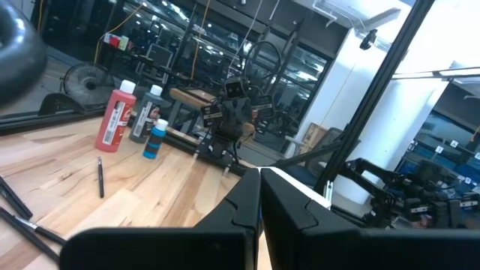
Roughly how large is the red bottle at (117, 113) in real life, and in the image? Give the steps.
Physical size ~ 16.7 cm
Edge pixels: (104, 151), (129, 81)
Size in the image = sqrt((129 - 104)**2 + (151 - 81)**2) = 74 px
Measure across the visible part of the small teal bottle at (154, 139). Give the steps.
Physical size ~ 10.3 cm
Edge pixels: (148, 157), (163, 120)
Size in the image = sqrt((163 - 148)**2 + (157 - 120)**2) = 40 px
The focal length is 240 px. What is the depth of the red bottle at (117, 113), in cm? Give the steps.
Distance = focal length * physical size / size in the image = 240 * 16.7 / 74 = 54.2 cm
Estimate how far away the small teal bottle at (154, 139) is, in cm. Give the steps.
Distance = focal length * physical size / size in the image = 240 * 10.3 / 40 = 61.8 cm
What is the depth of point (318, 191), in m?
0.794
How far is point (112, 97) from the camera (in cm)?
52.4
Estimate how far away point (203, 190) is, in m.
0.579
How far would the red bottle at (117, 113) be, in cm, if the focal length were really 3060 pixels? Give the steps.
Distance = focal length * physical size / size in the image = 3060 * 16.7 / 74 = 690.6 cm
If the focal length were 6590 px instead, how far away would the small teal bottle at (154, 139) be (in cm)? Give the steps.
Distance = focal length * physical size / size in the image = 6590 * 10.3 / 40 = 1696.9 cm
